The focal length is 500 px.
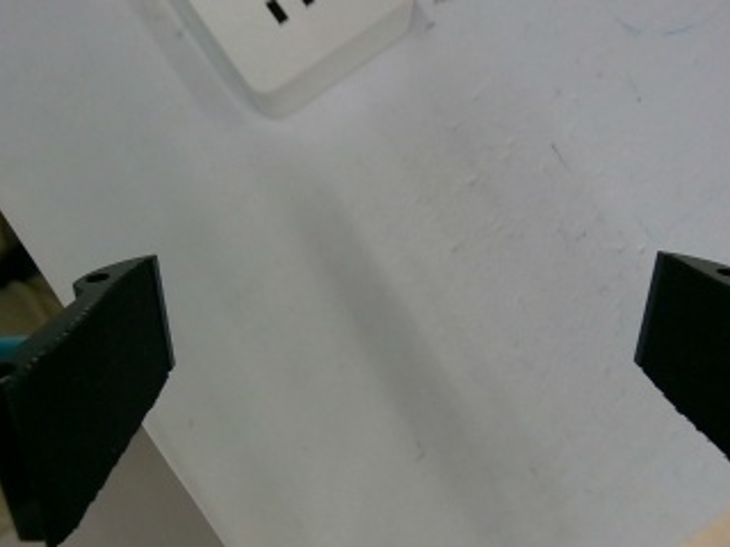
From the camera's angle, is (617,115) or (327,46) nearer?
(327,46)

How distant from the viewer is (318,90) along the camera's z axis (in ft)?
0.768

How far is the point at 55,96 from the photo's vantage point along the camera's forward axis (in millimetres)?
237

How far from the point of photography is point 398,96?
240 mm

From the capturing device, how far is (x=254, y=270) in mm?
233

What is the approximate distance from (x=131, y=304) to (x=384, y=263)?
158 millimetres

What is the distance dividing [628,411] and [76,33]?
32.1 cm

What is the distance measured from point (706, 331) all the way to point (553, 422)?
0.161m

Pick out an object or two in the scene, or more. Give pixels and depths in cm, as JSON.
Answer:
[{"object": "strip", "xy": [297, 39], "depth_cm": 21.2}]

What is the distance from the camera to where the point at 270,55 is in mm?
212

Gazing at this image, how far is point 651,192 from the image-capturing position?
0.781 feet

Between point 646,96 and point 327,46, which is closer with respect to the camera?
point 327,46

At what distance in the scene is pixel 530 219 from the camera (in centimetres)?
23.7

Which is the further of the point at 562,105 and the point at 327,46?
the point at 562,105

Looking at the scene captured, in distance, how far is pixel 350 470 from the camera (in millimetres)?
228

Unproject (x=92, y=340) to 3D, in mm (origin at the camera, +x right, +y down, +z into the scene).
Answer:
(-41, 10, 73)

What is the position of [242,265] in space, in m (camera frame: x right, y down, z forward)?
(-0.058, -0.004, 0.233)

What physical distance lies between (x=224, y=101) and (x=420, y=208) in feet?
0.355
